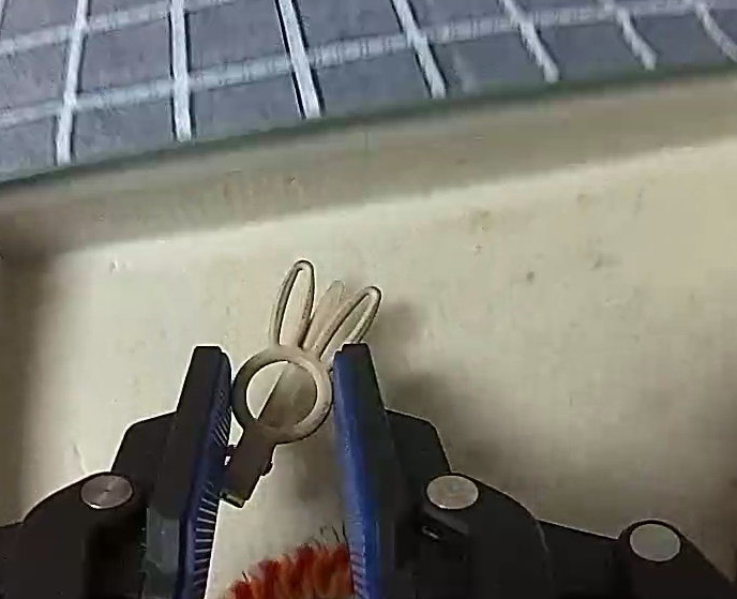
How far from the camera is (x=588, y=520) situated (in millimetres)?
134

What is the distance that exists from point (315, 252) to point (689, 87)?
0.363ft

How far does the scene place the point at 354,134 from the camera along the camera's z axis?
0.15 m

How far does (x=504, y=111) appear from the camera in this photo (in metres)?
0.15

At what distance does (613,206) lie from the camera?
0.17 m

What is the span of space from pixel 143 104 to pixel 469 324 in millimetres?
123

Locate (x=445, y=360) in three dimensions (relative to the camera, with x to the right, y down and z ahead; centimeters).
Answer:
(1.8, 1.4, 15.2)

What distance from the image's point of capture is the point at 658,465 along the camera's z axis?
139mm

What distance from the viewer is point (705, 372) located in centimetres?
14.9

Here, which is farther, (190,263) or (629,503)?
(190,263)

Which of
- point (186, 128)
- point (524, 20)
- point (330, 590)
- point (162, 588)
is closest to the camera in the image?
point (162, 588)

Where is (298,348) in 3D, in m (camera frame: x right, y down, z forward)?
(-0.014, 0.010, 0.137)

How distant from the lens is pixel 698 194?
17.4 centimetres

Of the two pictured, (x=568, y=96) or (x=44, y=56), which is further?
(x=44, y=56)

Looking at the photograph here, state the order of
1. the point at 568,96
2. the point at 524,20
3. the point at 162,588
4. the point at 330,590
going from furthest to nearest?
the point at 524,20 > the point at 568,96 > the point at 330,590 > the point at 162,588

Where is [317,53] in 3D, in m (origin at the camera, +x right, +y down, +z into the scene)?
(-0.016, -0.079, 0.203)

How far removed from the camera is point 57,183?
0.14 meters

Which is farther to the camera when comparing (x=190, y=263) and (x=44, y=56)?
(x=44, y=56)

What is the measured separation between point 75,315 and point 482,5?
0.17 m

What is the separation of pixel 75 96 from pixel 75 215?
6.9 centimetres

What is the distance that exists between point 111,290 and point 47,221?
0.96 inches

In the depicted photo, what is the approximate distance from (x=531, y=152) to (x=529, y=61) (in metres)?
0.05

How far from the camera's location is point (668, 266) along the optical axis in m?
0.16
